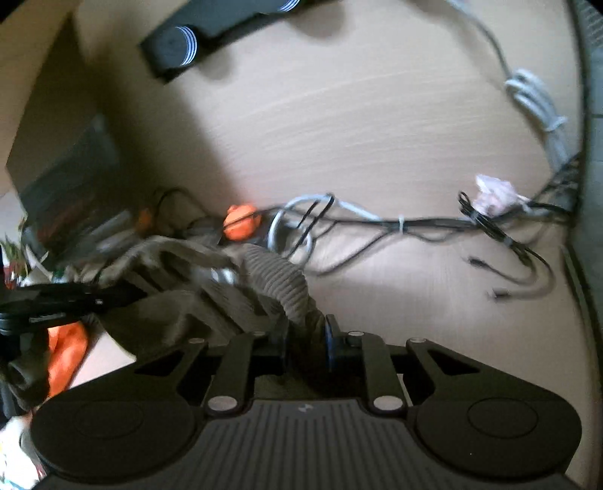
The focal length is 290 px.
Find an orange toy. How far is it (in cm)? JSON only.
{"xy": [244, 228], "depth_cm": 40.7}
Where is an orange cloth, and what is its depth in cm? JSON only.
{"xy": [68, 341], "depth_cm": 37.4}
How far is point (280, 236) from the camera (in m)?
0.406
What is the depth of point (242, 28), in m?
0.245
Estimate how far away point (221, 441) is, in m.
0.043
